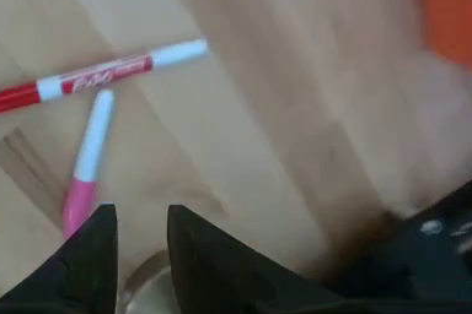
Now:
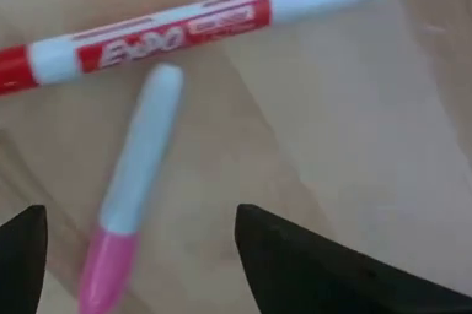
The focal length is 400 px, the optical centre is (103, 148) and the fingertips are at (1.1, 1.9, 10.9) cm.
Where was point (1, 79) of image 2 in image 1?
[23, 99]
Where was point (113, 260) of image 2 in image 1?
[82, 196]
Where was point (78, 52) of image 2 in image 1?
[62, 84]
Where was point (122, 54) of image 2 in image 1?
[83, 85]
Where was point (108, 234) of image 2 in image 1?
[79, 182]
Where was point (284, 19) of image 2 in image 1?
[158, 67]
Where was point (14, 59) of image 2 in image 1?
[30, 88]
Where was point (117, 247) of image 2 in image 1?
[84, 189]
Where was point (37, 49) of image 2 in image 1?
[41, 83]
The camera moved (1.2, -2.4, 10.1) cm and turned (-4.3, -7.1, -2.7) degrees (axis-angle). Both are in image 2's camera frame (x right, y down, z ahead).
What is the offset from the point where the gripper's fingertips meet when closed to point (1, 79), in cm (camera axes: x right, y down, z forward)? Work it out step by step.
Match in image 1: (23, 99)
Lens distortion: small
Without the rotation = (23, 99) rotated by (4.3, 7.1, 2.7) degrees = (76, 67)
Shift in x = 76 − 1 = 75 px
Pixels from centre = 76 − 103 = -27 px
Depth = (focal length × move right − pixels from centre × move ahead) ÷ shift = (400 × 1.2 − (-27) × 10.1) ÷ 75 = (480 − (-272.7)) ÷ 75 = 752.7 ÷ 75 = 10.0 cm
Right of the camera = (x − centre x) × depth ÷ focal length = (1 − 103) × 10.0 ÷ 400 = -2.5 cm
Down from the camera = (y − centre y) × depth ÷ focal length = (79 − 148) × 10.0 ÷ 400 = -1.7 cm
Offset = (right, down, depth) − fingertips = (-2.5, -1.7, 10.0) − (1.1, 1.9, 10.9) = (-3.6, -3.6, -0.9) cm
Between the fingers? no
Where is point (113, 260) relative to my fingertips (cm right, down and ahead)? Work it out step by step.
Match in image 1: (82, 196)
Lens distortion: small
Without the rotation = (82, 196) rotated by (4.3, 7.1, 2.7) degrees = (130, 166)
Shift in y = 166 − 260 = -94 px
Pixels from centre = 166 − 148 = 18 px
Depth = (focal length × move down − pixels from centre × move ahead) ÷ shift = (400 × (-2.4) − 18 × 10.1) ÷ (-94) = (-960 − 181.8) ÷ (-94) = -1141.8 ÷ (-94) = 12.1 cm
Right of the camera = (x − centre x) × depth ÷ focal length = (113 − 103) × 12.1 ÷ 400 = 0.3 cm
Down from the camera = (y − centre y) × depth ÷ focal length = (260 − 148) × 12.1 ÷ 400 = 3.4 cm
Offset = (right, down, depth) − fingertips = (0.3, 3.4, 12.1) − (1.1, 1.9, 10.9) = (-0.8, 1.5, 1.2) cm
Between the fingers? no
